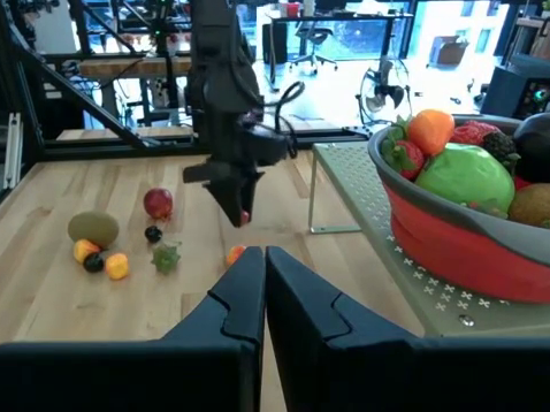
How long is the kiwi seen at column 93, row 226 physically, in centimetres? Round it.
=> About 7 centimetres.
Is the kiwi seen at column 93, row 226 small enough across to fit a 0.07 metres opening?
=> Yes.
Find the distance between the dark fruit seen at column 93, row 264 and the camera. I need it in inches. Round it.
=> About 19 inches.
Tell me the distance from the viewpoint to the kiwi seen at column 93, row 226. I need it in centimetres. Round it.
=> About 51 centimetres.
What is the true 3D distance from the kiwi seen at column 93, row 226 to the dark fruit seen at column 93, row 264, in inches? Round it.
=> About 2 inches.
